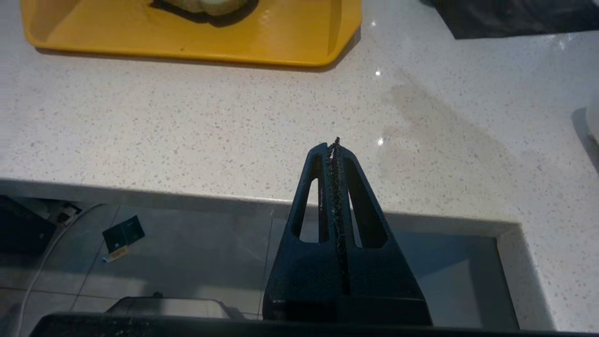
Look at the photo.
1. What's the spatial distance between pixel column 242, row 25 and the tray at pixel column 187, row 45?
About 3.0 in
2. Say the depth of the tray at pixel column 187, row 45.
About 15.0 in
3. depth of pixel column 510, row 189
About 10.9 in
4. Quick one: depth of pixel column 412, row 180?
About 11.1 in
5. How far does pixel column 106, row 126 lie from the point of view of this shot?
About 12.2 in
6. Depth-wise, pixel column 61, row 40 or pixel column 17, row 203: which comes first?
Pixel column 61, row 40
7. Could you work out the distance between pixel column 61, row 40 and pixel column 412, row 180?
About 18.0 in
